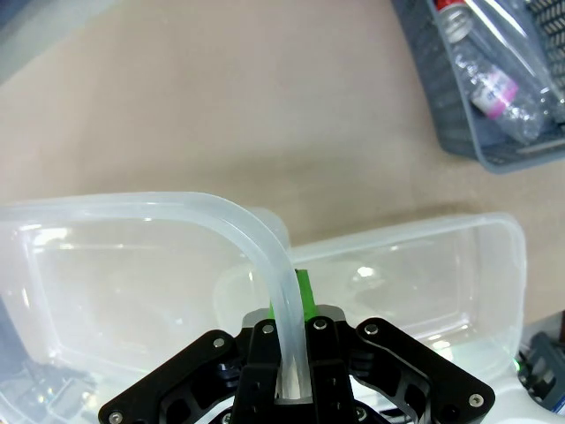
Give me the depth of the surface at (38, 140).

about 41.0 centimeters

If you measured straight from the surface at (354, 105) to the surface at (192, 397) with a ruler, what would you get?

about 32.9 centimeters

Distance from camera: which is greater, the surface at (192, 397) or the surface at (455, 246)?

the surface at (455, 246)

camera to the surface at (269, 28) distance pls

about 33.1 centimeters

